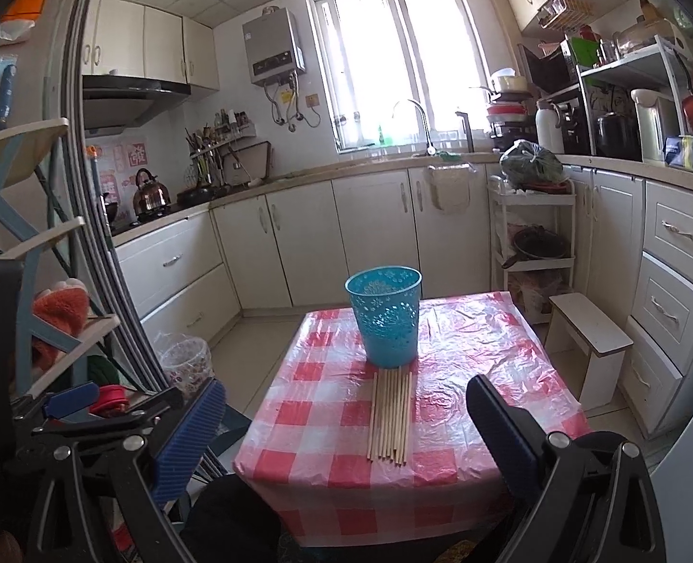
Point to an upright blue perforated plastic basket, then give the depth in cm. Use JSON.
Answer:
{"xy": [385, 315], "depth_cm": 47.9}

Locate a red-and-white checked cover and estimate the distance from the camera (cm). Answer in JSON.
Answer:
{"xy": [446, 408], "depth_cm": 40.5}

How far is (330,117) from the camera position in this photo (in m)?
1.741

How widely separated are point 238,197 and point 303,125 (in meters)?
0.716

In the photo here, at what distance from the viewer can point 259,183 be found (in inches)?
71.68

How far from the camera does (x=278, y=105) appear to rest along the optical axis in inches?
68.48

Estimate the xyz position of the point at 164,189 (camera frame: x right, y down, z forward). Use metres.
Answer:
(-1.066, -0.552, 1.438)

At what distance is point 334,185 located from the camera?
1389mm

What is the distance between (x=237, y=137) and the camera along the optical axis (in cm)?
176.6

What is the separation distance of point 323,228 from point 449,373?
1.130 metres

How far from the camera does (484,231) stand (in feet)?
4.271

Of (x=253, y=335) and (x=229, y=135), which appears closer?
(x=253, y=335)

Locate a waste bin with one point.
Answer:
(188, 361)

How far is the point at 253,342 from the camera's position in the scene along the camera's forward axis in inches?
61.16

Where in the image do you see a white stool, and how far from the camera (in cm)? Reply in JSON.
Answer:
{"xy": [591, 332], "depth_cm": 68.5}

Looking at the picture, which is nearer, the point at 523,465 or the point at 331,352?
the point at 523,465

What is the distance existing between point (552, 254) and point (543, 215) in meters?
0.229

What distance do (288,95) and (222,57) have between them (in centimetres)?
74.0

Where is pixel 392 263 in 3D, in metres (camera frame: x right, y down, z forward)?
(0.230, -0.092, 1.482)

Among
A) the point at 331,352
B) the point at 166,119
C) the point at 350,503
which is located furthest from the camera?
the point at 166,119

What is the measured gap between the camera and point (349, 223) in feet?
4.750
